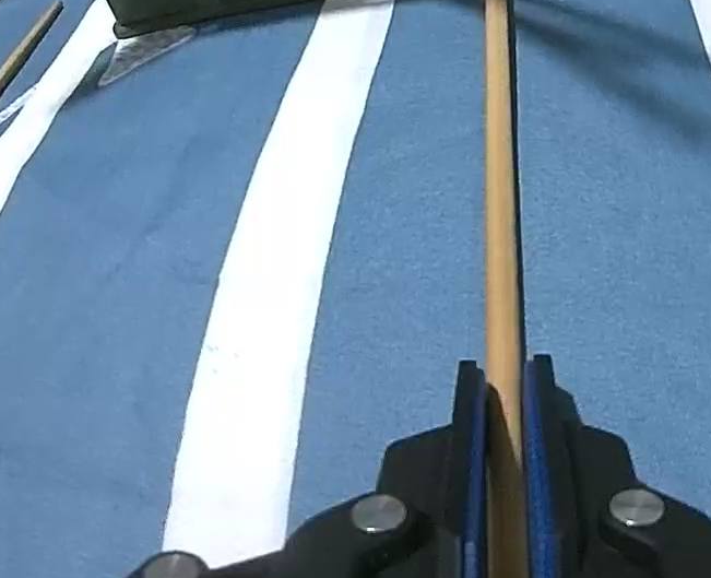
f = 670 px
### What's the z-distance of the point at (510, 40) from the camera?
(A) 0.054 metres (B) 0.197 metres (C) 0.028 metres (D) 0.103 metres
(B)

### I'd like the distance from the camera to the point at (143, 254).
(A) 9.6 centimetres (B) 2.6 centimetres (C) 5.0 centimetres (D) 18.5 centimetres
(D)

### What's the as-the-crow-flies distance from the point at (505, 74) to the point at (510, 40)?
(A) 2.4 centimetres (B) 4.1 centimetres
(A)

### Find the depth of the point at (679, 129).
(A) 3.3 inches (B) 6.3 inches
(B)

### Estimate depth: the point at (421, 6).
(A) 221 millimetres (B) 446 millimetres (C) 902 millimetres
(A)

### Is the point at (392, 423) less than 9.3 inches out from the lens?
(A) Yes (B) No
(A)

